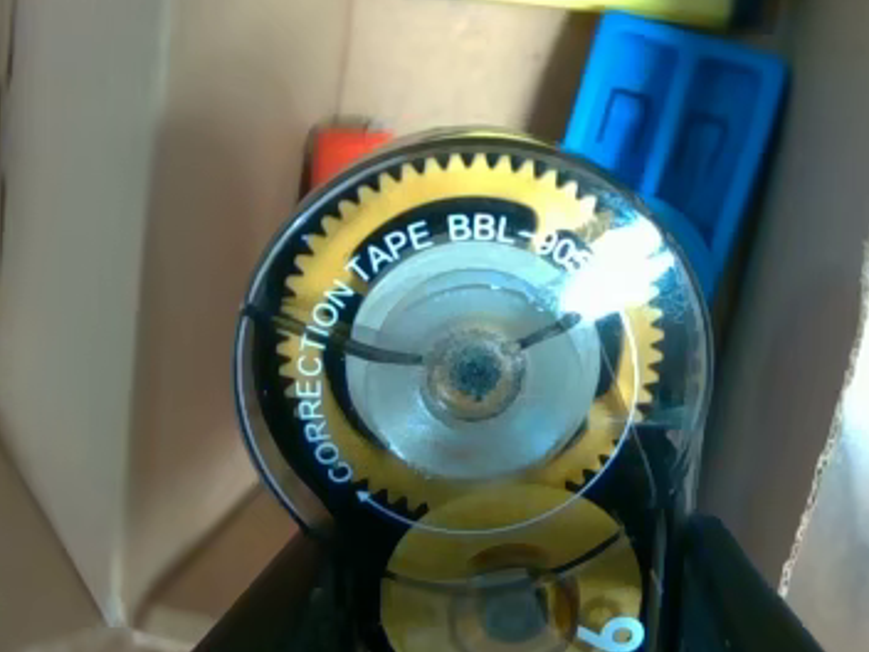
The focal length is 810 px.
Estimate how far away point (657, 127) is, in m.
0.21
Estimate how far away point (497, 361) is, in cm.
8.3
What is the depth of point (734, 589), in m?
0.07
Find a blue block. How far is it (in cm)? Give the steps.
Pixel: (680, 92)
Opposite edges: (572, 121), (753, 178)
Size in the image = √((753 − 572)² + (178 − 121)²) = 190 px
Real size ≈ 5.0 cm
Distance from the camera = focal length × real size / size in the image = 810 × 5.0 / 190 = 21.3 cm
